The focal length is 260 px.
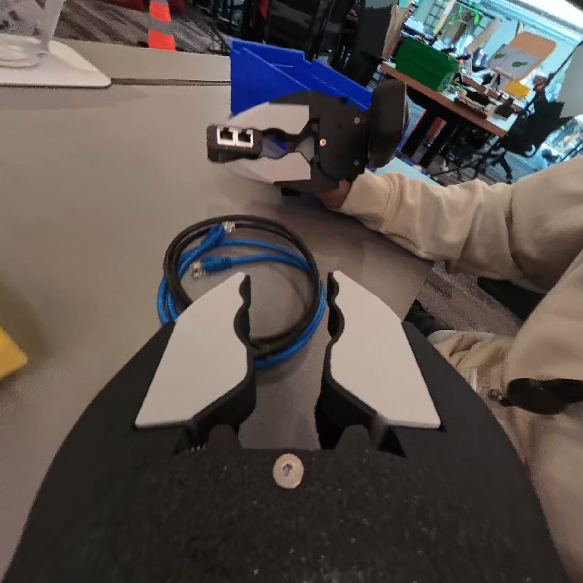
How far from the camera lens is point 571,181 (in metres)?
0.30

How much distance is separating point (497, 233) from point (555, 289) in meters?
0.11

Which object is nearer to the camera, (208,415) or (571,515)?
(208,415)

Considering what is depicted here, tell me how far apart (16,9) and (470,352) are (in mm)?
802

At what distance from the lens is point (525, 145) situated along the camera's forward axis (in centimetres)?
297.9

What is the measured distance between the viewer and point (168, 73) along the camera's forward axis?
520 millimetres

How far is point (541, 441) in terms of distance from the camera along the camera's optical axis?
202mm

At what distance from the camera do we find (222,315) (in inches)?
3.73

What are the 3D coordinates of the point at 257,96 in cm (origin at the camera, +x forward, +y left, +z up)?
(44.1, 5.8, 33.4)

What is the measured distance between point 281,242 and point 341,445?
0.27m

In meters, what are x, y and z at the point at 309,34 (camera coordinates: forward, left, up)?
(2.451, -0.167, 2.443)

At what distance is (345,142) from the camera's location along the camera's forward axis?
0.27 metres

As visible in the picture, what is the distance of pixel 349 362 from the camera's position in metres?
0.08

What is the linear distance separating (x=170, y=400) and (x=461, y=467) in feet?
0.23

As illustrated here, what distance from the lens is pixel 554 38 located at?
4121mm

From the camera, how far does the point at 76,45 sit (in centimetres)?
46.8

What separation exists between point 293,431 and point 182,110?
525 mm

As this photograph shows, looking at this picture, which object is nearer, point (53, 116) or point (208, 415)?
point (208, 415)

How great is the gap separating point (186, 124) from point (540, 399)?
563 millimetres

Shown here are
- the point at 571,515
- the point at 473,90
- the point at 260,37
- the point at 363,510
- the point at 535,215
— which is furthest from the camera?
the point at 260,37

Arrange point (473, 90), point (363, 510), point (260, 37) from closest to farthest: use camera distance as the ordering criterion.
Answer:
1. point (363, 510)
2. point (473, 90)
3. point (260, 37)

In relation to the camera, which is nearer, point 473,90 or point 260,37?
point 473,90

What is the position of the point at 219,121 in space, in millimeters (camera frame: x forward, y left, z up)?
(463, 130, 307)
